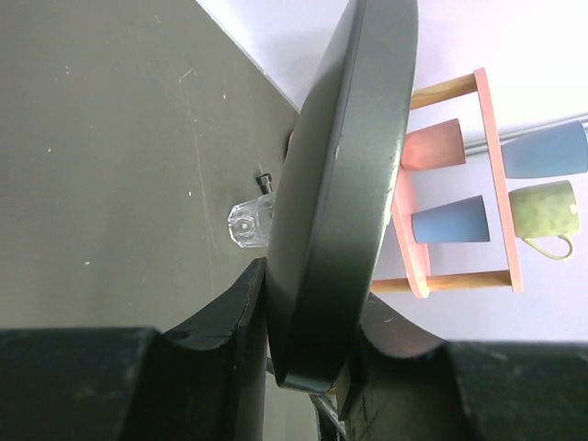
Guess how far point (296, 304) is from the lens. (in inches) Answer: 3
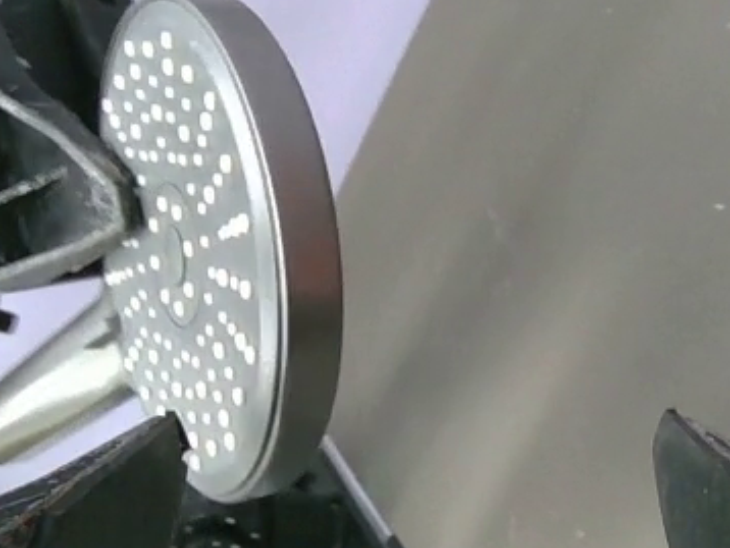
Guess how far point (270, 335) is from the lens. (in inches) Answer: 6
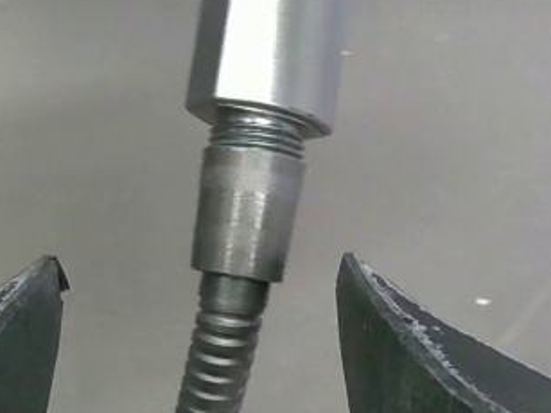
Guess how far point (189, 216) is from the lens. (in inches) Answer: 14
